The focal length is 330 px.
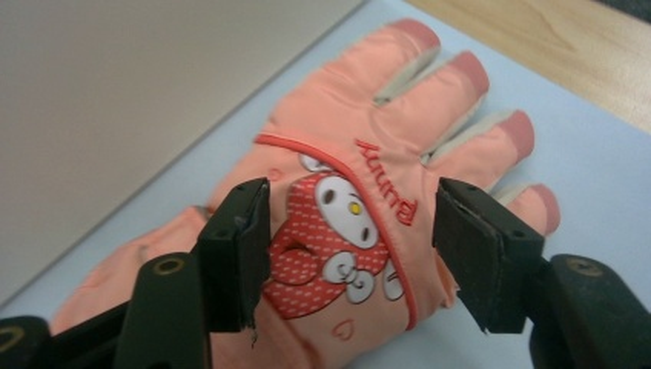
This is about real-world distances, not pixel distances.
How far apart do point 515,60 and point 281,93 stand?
0.144 metres

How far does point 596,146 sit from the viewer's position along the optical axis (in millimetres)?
163

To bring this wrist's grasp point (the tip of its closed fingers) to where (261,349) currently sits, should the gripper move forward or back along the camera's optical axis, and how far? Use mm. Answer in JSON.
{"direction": "back", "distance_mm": 27}

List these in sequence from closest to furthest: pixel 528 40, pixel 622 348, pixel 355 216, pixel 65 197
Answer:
pixel 622 348
pixel 355 216
pixel 65 197
pixel 528 40

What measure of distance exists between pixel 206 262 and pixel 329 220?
48 millimetres

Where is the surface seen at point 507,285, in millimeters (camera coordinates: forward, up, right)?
(69, -21, 38)

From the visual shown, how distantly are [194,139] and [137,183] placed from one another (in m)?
0.036

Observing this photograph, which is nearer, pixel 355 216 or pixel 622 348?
pixel 622 348

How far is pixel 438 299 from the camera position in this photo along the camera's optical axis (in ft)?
0.335

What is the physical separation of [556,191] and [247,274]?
0.151m

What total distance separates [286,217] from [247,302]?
2.6cm

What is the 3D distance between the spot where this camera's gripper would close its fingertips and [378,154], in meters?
0.020

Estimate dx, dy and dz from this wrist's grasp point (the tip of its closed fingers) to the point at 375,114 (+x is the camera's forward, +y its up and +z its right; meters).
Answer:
(0.011, 0.032, 0.010)

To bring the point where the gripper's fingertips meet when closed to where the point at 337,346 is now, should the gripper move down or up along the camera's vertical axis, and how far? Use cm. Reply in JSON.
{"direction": "down", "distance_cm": 4.6}

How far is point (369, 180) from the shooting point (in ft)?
0.367

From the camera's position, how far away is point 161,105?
152 mm

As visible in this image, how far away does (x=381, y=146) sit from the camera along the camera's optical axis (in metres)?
0.118

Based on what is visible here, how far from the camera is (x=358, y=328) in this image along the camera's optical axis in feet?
0.356

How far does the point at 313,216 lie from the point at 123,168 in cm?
10.7

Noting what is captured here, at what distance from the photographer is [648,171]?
0.156m

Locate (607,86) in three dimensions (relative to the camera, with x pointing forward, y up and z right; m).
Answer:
(0.190, 0.056, 0.162)

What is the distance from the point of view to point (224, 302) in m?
0.070

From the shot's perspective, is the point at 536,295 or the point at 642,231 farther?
the point at 642,231

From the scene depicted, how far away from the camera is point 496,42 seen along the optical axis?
21.0 cm

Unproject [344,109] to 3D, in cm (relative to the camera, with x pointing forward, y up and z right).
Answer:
(12.3, 2.7, 0.7)

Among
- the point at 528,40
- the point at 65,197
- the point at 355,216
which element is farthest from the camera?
the point at 528,40

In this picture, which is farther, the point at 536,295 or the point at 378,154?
the point at 378,154
